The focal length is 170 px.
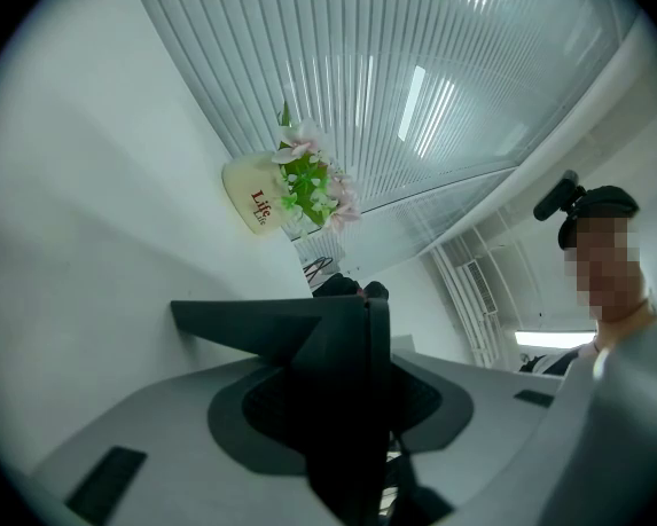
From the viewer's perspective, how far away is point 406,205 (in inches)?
30.69

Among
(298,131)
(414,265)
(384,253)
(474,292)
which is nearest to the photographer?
(298,131)

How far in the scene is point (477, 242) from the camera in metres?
2.282

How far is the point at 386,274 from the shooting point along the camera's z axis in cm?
283.9

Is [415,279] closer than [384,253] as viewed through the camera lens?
No

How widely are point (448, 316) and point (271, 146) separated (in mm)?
3515

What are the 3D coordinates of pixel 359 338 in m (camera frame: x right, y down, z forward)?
(0.014, 0.036, 0.077)

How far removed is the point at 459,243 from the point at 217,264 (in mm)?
3406

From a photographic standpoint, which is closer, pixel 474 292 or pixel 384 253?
pixel 384 253

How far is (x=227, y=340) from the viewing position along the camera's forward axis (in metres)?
0.091

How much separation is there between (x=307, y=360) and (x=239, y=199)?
215 mm

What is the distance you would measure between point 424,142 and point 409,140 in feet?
0.244

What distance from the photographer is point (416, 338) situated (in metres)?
2.589

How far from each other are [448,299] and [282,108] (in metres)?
3.535

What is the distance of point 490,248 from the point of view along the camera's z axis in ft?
6.343

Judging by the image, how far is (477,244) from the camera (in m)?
2.303

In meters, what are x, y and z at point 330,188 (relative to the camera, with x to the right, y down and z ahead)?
(0.003, -0.103, 0.227)

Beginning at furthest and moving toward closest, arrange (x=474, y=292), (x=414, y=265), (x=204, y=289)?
(x=414, y=265) → (x=474, y=292) → (x=204, y=289)

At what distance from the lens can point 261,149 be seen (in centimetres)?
31.6

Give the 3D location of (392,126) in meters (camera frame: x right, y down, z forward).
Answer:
(0.162, -0.354, 0.360)

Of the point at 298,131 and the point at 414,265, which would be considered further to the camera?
the point at 414,265

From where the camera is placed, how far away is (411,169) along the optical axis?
0.556m

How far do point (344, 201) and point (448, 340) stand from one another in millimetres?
3496
